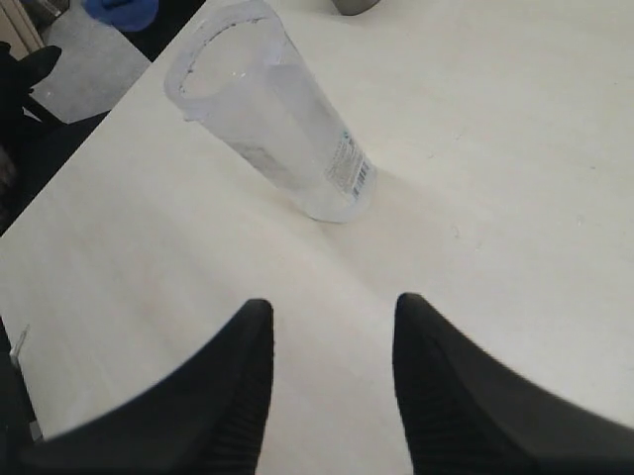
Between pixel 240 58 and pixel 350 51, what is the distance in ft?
0.779

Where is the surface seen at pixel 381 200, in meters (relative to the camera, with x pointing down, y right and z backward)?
(-0.016, 0.054, -0.399)

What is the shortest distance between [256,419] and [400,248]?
0.930ft

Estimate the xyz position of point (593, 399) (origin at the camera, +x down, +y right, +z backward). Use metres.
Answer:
(0.097, 0.151, -0.267)

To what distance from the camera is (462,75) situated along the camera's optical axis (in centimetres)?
42.1

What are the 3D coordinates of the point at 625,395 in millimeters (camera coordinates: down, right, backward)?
(93, 164, -260)

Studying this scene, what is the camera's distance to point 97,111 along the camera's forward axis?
268.6cm

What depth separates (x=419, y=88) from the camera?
1.436 ft

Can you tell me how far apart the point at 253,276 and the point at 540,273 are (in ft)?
0.754

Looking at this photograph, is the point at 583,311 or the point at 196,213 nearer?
the point at 583,311

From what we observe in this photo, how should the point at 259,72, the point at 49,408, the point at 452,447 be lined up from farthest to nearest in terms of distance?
the point at 49,408, the point at 259,72, the point at 452,447

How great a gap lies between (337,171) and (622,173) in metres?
0.189

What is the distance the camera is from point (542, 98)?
372mm

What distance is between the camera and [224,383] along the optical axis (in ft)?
0.251

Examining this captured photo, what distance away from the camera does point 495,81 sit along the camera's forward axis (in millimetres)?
400

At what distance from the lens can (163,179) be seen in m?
0.564

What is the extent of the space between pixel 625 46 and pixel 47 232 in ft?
2.136

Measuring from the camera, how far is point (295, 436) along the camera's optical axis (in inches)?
13.38

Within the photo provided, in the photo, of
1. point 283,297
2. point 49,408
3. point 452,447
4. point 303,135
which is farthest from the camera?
point 49,408

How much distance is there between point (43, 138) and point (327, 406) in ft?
3.601

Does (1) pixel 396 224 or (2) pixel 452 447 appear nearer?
(2) pixel 452 447

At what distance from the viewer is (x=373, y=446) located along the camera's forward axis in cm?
31.1
